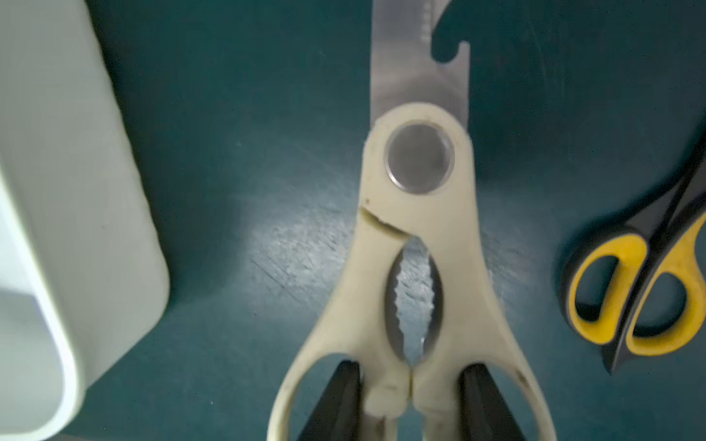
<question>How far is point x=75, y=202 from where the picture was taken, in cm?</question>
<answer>Roughly 15.4 centimetres</answer>
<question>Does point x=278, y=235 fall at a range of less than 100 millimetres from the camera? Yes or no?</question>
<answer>No</answer>
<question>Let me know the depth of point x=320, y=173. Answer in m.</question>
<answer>Roughly 0.172 metres</answer>
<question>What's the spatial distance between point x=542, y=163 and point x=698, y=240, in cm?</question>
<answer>Roughly 8.3 centimetres</answer>
